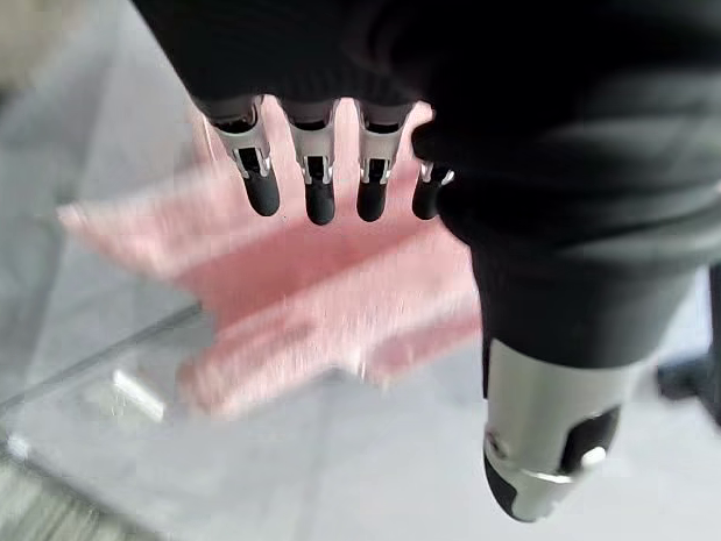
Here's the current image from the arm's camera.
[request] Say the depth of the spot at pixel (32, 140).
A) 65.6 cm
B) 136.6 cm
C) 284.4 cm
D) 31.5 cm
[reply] D
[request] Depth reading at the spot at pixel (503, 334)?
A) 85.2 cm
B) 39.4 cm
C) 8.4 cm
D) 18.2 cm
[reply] C
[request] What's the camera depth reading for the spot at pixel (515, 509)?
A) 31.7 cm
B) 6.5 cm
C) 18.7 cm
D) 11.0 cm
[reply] D
